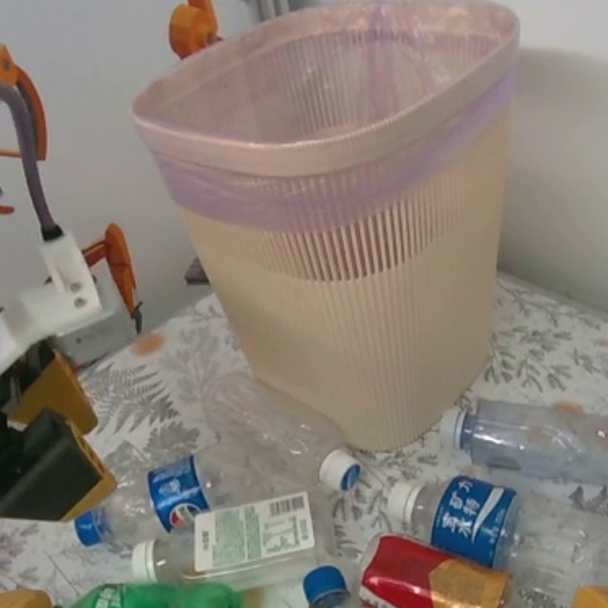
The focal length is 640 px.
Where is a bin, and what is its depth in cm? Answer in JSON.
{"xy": [339, 207], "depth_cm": 39.6}
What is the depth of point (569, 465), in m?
0.495
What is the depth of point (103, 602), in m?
0.452
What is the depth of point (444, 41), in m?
0.510
